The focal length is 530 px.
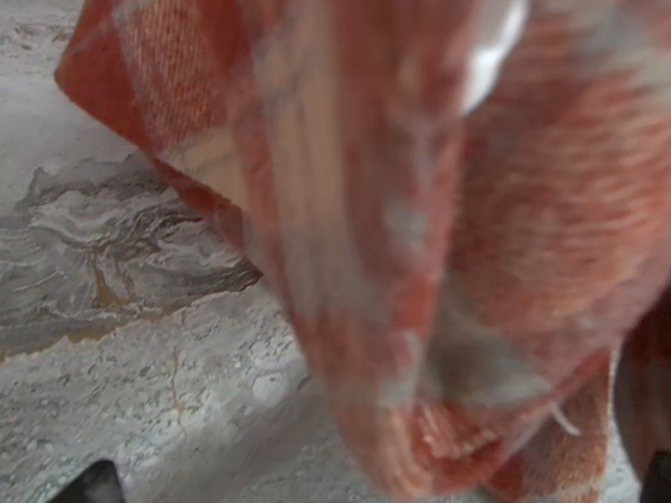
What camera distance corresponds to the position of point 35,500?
0.163 meters

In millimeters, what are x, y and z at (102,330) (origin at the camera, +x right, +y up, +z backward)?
(-74, -23, -185)

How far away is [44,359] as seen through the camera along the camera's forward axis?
179 mm

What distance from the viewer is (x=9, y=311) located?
0.605ft

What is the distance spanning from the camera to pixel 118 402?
0.577 feet

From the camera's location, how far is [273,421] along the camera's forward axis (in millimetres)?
179

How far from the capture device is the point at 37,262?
193mm

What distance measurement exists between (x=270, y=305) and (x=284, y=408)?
0.034 meters

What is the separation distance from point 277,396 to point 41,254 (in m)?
0.093

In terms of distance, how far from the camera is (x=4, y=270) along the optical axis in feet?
0.624

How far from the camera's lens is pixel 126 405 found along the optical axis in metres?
0.176

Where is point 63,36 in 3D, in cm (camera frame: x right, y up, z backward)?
(-12.0, 9.1, -24.0)

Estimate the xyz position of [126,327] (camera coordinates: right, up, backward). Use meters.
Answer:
(-0.067, -0.022, -0.186)

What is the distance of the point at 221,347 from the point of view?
0.187 meters

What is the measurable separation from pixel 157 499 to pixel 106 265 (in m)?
0.074

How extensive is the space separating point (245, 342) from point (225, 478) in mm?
39
